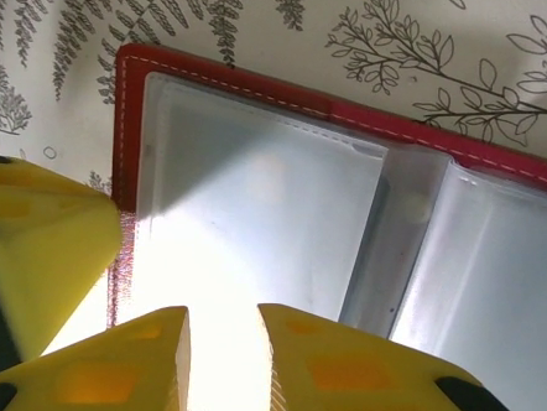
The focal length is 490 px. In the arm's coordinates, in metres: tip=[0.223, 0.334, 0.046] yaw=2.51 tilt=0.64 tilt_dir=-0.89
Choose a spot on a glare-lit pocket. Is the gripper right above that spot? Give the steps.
Glare-lit pocket: at (251, 194)
Spot straight below the gripper: (295, 261)
Offset right in the image ≈ -0.012 m
Offset up in the image ≈ 0.015 m
Image right, in the arm's axes = (cos(yaw), sin(yaw)) = (cos(2.51), sin(2.51)) = (-0.807, 0.590)
Image up, in the arm's axes = (-sin(yaw), cos(yaw)) = (-0.590, -0.807)
Move = offset right × image right + offset up × image up = -0.012 × (-0.807, 0.590) + 0.015 × (-0.590, -0.807) = (0.001, -0.019) m
New position = tip + move = (0.223, 0.334) + (0.001, -0.019) = (0.224, 0.315) m
Length of the move = √(0.001² + (-0.019)²) = 0.019 m
Lined up (within 0.02 m)? 0.019 < 0.02, so yes
